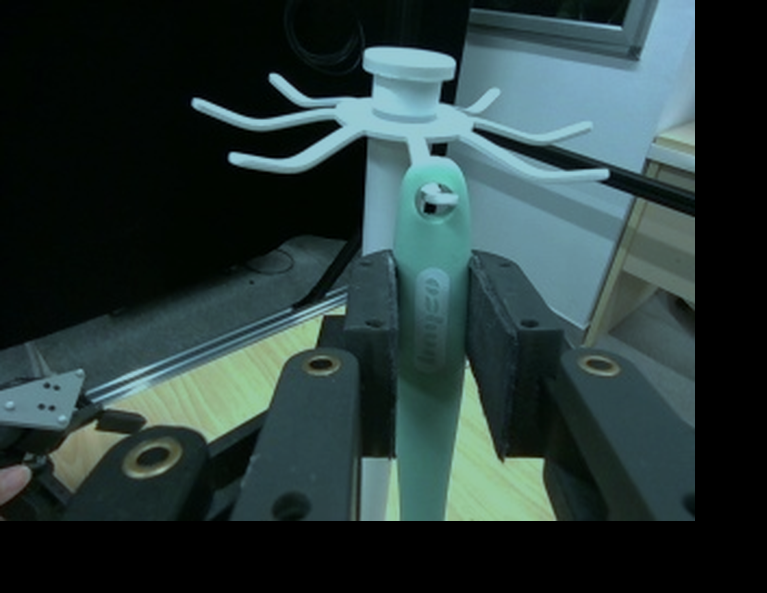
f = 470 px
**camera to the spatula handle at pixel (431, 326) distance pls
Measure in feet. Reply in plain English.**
Depth: 0.3 feet.

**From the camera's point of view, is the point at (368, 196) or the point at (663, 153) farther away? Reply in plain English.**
The more distant is the point at (663, 153).

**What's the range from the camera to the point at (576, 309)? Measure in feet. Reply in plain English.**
The camera is 5.0 feet from the point at (576, 309).

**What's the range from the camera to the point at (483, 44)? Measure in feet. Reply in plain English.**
Somewhere near 4.9 feet.

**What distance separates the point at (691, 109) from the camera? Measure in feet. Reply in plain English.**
It's roughly 4.1 feet from the lens.

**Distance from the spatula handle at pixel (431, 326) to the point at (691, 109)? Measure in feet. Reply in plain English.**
5.2 feet or so.

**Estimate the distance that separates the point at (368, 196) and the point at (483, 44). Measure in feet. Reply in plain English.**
It comes to 5.2 feet.

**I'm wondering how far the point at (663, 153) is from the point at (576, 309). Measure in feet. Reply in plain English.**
About 1.9 feet, straight-line.

